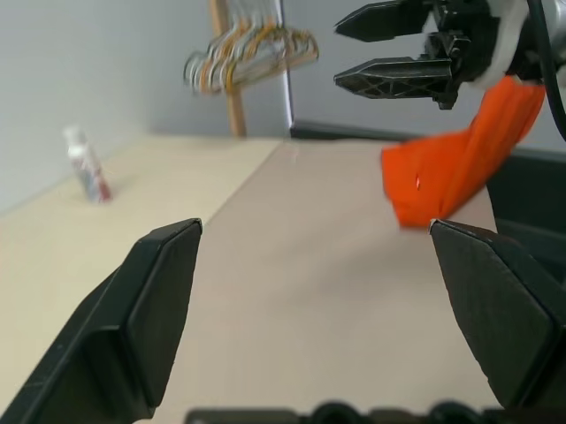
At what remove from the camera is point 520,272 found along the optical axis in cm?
6.8

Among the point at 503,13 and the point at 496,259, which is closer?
the point at 496,259

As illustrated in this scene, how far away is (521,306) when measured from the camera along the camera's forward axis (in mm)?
65

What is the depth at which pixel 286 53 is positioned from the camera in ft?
2.650

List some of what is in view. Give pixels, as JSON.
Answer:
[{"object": "hangers", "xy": [251, 52]}, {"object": "shorts", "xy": [452, 169]}]

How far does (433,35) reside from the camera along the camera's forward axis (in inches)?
9.51

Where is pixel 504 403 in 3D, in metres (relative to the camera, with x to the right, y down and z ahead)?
(0.049, 0.041, 0.073)

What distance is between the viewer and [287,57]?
31.72 inches

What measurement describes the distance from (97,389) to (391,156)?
2.004ft

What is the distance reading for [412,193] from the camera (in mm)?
510

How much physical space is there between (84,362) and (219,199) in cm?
53.3

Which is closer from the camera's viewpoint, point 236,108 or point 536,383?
point 536,383

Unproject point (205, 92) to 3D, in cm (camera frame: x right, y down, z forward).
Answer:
(-14.9, -24.7, 71.5)

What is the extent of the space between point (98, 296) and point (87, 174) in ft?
1.985

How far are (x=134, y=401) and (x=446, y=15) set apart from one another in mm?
263

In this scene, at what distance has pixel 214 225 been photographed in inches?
20.23

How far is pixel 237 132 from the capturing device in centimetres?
85.5

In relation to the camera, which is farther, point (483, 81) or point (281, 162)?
point (281, 162)
